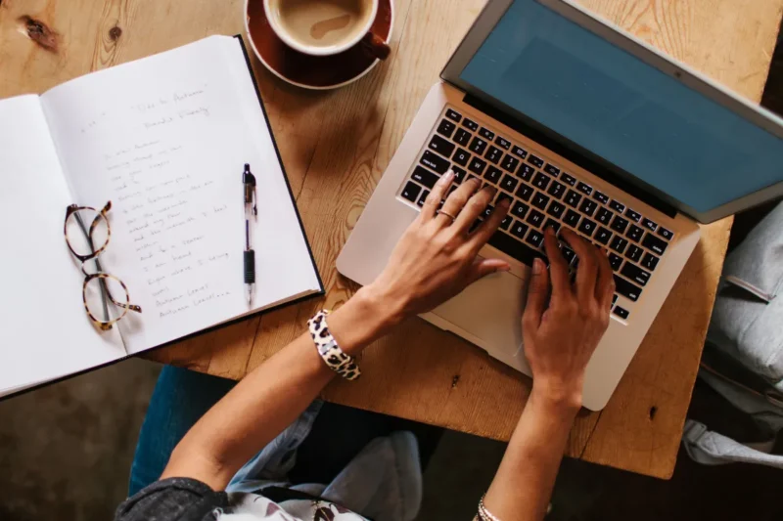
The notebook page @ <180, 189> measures 18 cm across.
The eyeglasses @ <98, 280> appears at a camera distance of 78 cm.
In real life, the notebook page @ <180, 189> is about 28 cm long.
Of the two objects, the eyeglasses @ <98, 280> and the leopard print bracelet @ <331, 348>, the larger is the eyeglasses.
